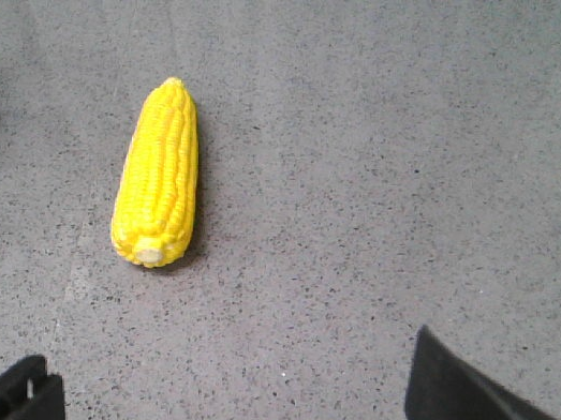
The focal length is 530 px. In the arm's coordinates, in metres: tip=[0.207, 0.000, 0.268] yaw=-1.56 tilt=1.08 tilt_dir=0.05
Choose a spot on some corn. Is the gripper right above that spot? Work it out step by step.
Corn: at (159, 177)
Going straight down, the gripper lands: below the image
Offset right in the image ≈ -0.052 m
Offset up in the image ≈ 0.197 m
Image right, in the arm's axes = (cos(yaw), sin(yaw)) = (cos(-1.56), sin(-1.56)) = (0.011, -1.000)
Image up, in the arm's axes = (-sin(yaw), cos(yaw)) = (1.000, 0.011)
Move = offset right × image right + offset up × image up = -0.052 × (0.011, -1.000) + 0.197 × (1.000, 0.011) = (0.196, 0.054) m
New position = tip + move = (0.207, 0.000) + (0.196, 0.054) = (0.403, 0.054) m
Distance to move = √(0.196² + 0.054²) = 0.203 m
Lined up (within 0.02 m)? 0.203 ≥ 0.02, so no
